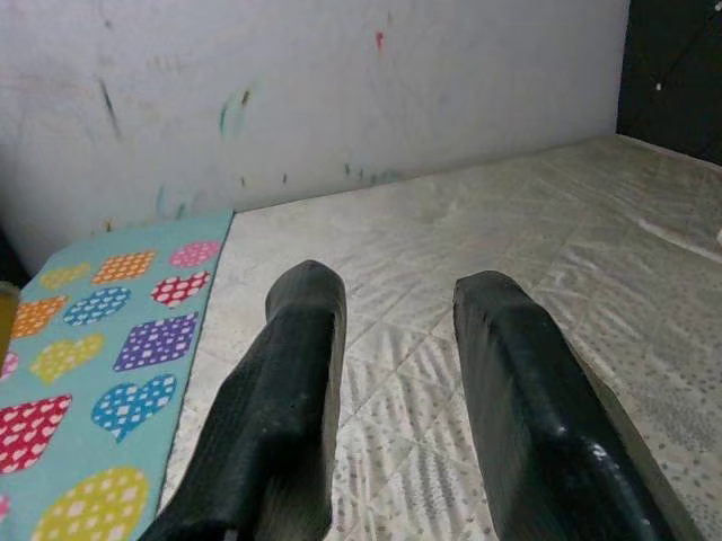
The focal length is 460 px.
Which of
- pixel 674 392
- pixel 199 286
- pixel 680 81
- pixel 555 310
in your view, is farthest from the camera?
pixel 680 81

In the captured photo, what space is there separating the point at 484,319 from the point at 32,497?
696 mm

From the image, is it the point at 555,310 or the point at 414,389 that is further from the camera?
the point at 555,310

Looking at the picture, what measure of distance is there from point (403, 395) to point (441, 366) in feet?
0.24

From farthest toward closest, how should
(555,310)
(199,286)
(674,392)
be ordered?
(199,286), (555,310), (674,392)

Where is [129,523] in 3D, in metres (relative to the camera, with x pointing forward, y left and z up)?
(0.512, 0.258, -0.286)

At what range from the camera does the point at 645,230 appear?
34.80 inches

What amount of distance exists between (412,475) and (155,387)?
1.386ft

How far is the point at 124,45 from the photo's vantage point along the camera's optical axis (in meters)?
1.09

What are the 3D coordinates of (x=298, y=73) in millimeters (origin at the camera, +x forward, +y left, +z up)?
(1176, 161, 488)

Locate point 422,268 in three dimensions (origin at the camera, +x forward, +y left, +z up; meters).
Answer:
(0.882, -0.116, -0.007)

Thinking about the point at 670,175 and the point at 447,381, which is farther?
the point at 670,175

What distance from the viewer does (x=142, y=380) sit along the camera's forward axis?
0.72m

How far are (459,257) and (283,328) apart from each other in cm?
84.9

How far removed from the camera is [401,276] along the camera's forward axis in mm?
869

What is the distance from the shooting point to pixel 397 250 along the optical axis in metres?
0.96

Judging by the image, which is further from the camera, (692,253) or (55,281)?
(55,281)

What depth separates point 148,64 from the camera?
3.654 ft

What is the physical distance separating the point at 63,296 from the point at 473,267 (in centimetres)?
85.4

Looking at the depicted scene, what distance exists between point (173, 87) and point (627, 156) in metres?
1.17

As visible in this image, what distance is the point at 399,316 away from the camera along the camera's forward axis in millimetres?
763

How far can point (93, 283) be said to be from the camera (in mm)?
1021

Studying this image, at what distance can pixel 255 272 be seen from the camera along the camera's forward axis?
0.97 metres
